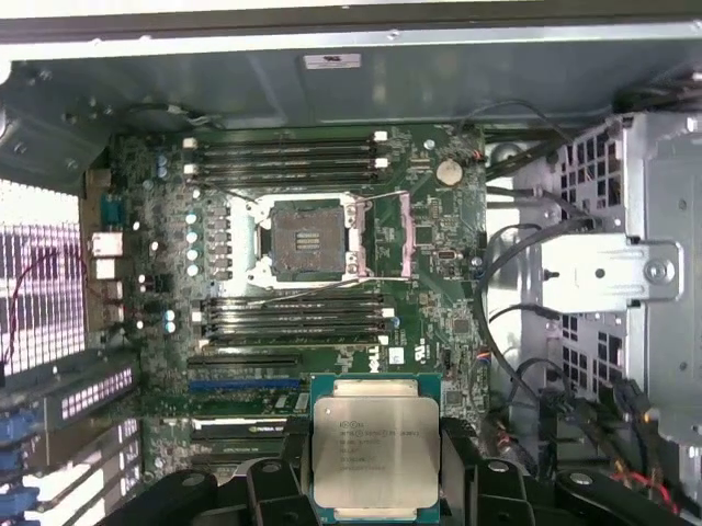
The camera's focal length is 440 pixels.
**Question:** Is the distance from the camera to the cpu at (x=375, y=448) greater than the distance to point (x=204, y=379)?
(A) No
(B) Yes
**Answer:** (A)

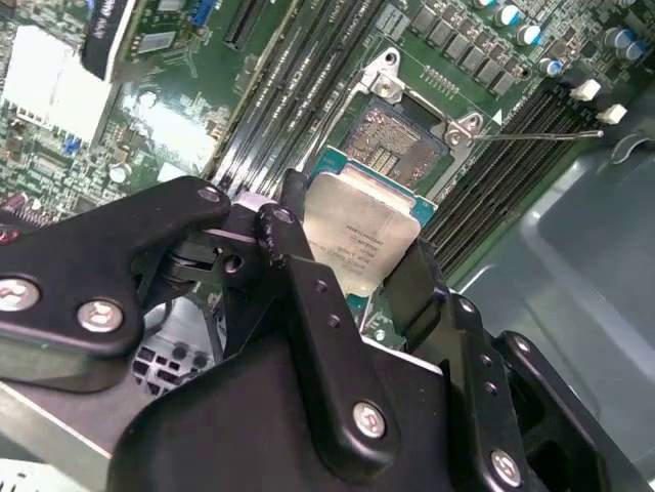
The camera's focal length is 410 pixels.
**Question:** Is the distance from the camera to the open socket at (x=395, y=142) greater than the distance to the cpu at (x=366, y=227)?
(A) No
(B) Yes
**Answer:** (B)

